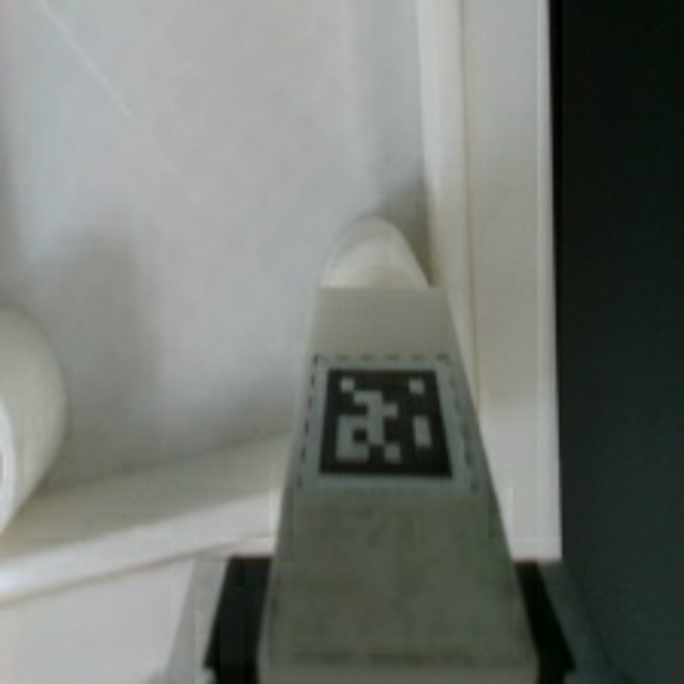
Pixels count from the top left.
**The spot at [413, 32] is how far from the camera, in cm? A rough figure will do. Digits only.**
14

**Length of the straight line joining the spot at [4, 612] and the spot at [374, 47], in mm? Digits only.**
141

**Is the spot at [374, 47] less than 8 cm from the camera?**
no

